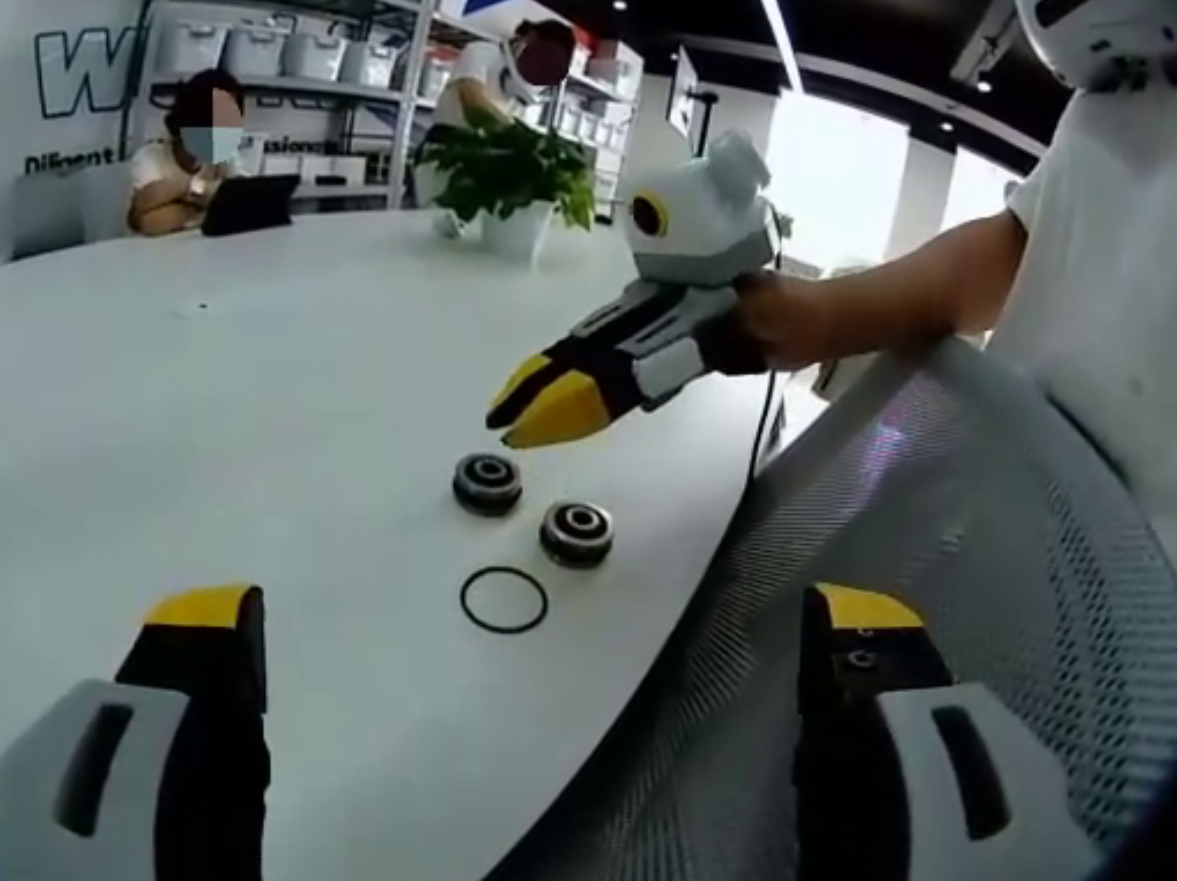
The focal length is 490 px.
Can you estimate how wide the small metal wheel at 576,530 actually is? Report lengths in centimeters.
I'd say 4.1 centimeters.

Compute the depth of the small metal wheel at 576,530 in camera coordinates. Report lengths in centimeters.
It's roughly 26.5 centimeters from the lens.

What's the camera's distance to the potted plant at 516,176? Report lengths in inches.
The potted plant at 516,176 sits about 35.2 inches away.

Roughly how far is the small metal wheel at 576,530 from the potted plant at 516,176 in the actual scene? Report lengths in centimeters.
That's roughly 78.7 centimeters.

